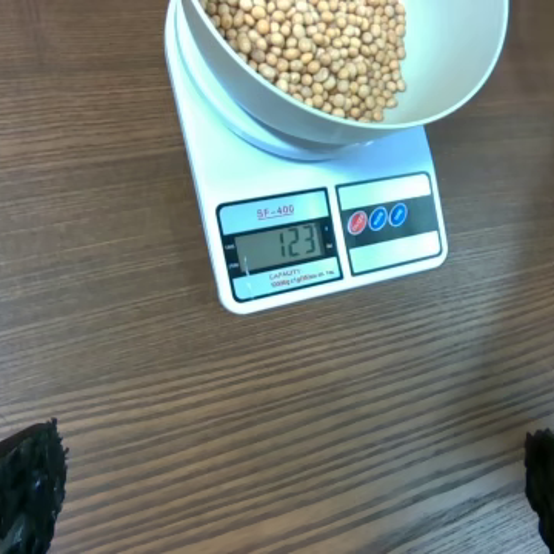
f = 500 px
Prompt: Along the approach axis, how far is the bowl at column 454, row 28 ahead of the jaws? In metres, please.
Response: About 0.239 metres.

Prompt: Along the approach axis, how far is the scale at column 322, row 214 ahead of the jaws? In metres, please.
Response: About 0.210 metres.

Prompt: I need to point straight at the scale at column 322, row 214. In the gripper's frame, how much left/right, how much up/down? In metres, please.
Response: 0.008 metres right / 0.024 metres down.

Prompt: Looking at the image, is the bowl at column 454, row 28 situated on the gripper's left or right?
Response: Right.

